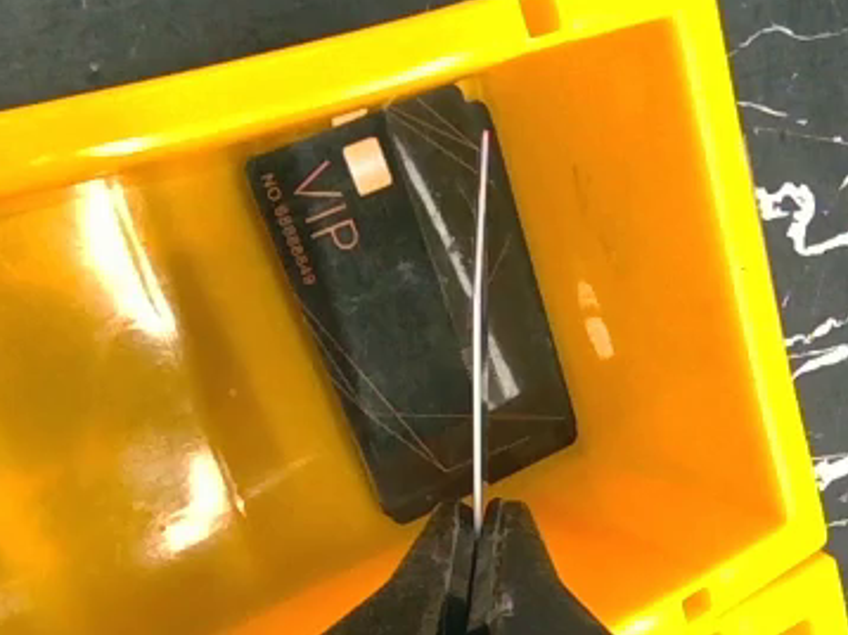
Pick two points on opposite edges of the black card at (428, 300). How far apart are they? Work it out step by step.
Actual span ≈ 5.5 cm
Edges: (318, 344), (529, 260)
Span in the image = √((529 - 318)² + (344 - 260)²) = 227 px
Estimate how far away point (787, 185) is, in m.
0.293
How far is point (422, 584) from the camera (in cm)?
10.6
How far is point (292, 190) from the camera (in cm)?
21.9
